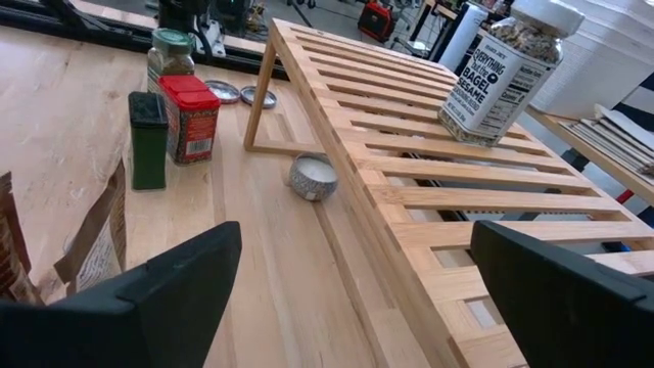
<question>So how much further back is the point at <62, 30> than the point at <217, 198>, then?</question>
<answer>approx. 5.5 inches</answer>
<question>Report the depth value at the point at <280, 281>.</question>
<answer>approx. 12.3 inches</answer>
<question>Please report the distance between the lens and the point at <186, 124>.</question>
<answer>approx. 13.8 inches</answer>
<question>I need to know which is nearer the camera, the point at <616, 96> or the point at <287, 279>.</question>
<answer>the point at <287, 279></answer>
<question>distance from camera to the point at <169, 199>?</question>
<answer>approx. 13.4 inches</answer>
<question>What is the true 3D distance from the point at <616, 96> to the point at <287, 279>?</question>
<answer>approx. 49.3 inches</answer>
